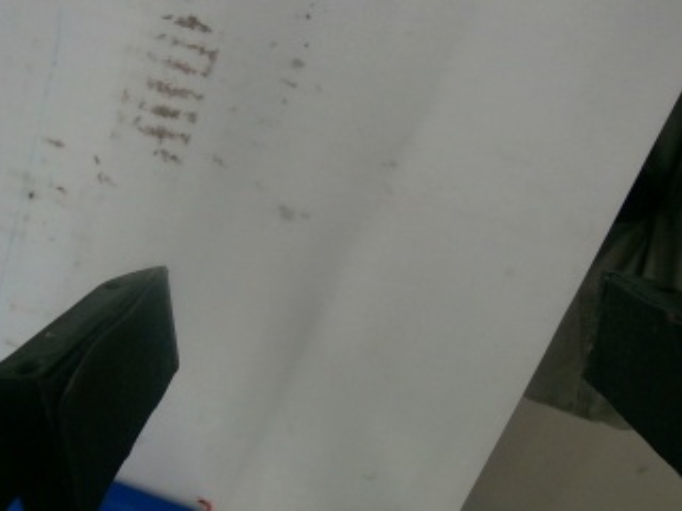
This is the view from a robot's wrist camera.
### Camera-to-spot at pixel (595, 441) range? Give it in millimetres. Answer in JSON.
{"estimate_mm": 924}

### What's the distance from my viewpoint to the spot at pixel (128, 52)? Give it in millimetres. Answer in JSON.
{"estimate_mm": 229}

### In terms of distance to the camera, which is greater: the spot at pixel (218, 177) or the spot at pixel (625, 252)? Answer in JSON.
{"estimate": "spot at pixel (625, 252)"}

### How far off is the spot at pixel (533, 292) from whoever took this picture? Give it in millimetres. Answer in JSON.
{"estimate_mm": 255}

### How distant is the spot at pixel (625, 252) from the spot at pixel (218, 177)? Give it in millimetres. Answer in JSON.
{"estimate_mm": 395}

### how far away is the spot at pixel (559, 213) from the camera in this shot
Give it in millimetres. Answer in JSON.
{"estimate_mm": 246}

